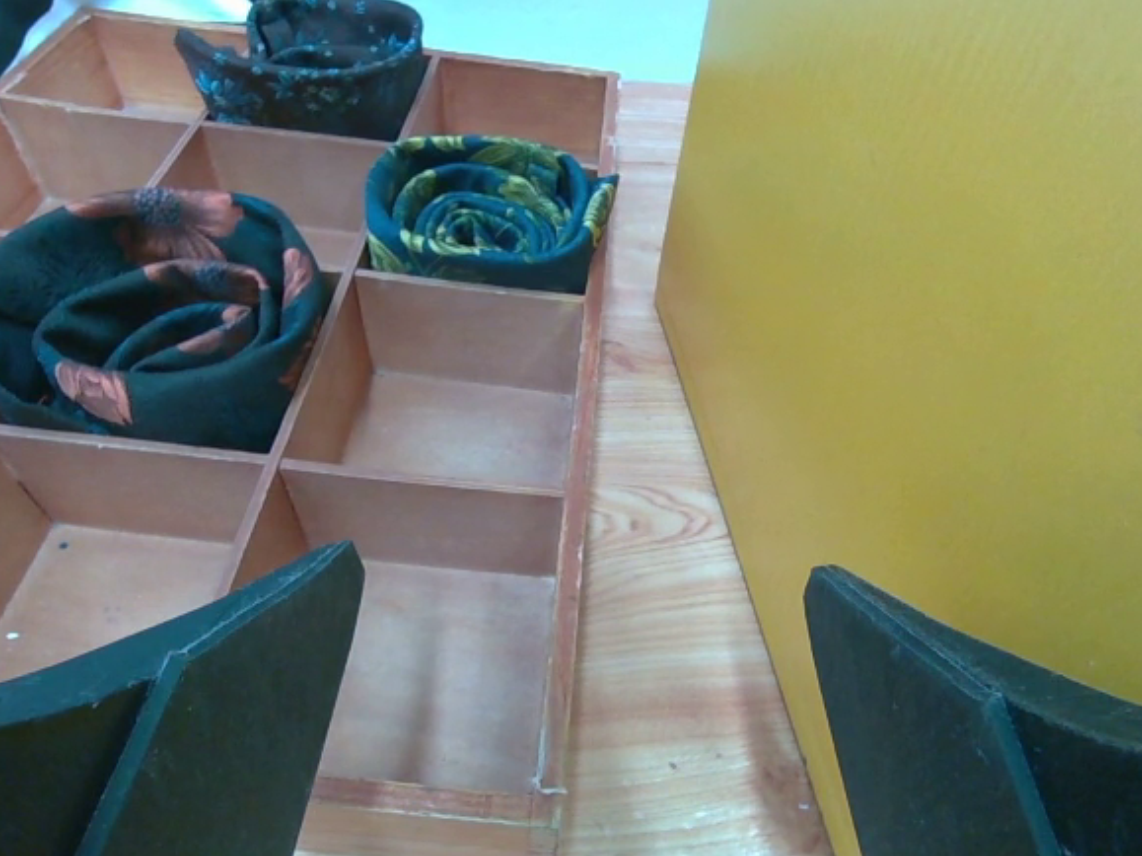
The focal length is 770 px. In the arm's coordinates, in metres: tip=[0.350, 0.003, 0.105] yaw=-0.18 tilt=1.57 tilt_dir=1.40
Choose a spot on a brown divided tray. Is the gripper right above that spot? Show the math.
Brown divided tray: at (436, 438)
Spot straight below the gripper: (570, 675)
Error right in the picture ≈ -0.051 m
Error up in the picture ≈ 0.110 m
Picture right, in the arm's axes = (cos(yaw), sin(yaw)) = (cos(-0.18), sin(-0.18)) = (0.984, -0.179)
Picture up, in the arm's axes = (-sin(yaw), cos(yaw)) = (0.179, 0.984)
Move = error right × picture right + error up × picture up = -0.051 × (0.984, -0.179) + 0.110 × (0.179, 0.984) = (-0.030, 0.117) m
Goal = tip + move = (0.350, 0.003) + (-0.030, 0.117) = (0.320, 0.120) m
Distance to move = √((-0.030)² + 0.117²) = 0.121 m
Lined up (within 0.02 m)? 0.121 ≥ 0.02, so no
